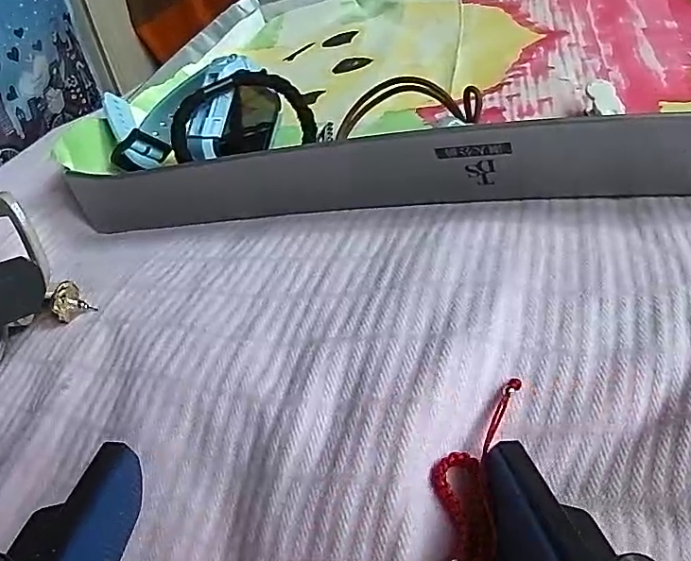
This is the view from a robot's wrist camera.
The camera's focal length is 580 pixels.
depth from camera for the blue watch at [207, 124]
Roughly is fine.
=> 21 centimeters
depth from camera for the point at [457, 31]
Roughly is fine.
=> 31 centimeters
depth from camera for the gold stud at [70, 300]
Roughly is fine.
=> 19 centimeters
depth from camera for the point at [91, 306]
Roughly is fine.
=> 19 centimeters
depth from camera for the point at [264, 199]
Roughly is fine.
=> 21 centimeters
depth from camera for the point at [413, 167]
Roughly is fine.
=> 18 centimeters
